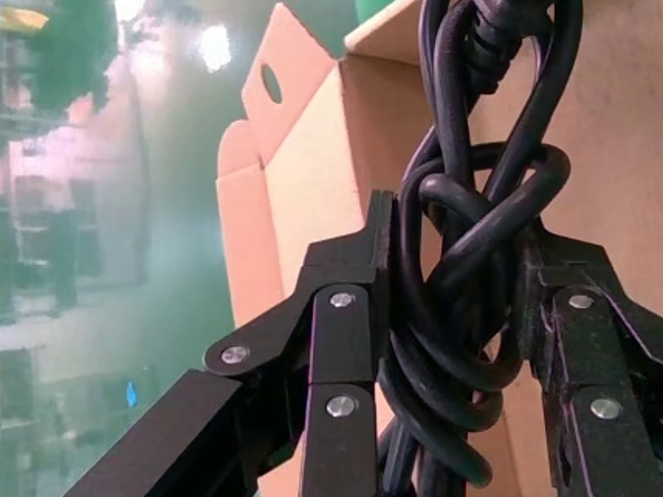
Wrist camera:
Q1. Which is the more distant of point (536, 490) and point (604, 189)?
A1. point (536, 490)

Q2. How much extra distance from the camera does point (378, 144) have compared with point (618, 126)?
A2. 5.9 cm

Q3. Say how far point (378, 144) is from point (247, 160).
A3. 18.6 cm

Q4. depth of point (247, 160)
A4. 47.4 cm

